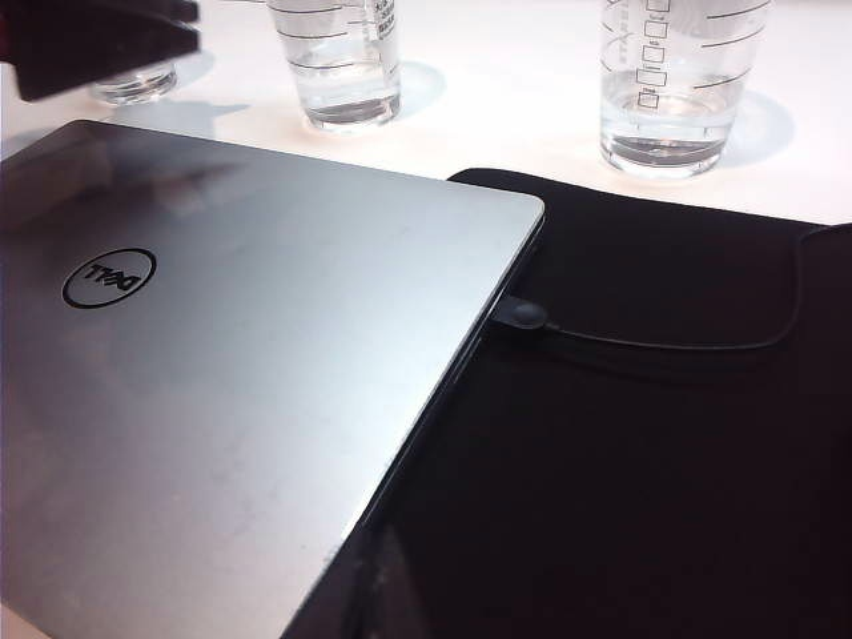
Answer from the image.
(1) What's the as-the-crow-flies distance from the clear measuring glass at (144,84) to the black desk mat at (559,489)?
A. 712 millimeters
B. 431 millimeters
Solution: B
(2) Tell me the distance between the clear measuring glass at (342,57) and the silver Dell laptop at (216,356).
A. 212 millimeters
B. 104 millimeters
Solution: A
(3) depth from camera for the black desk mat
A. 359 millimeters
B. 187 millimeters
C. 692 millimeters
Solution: B
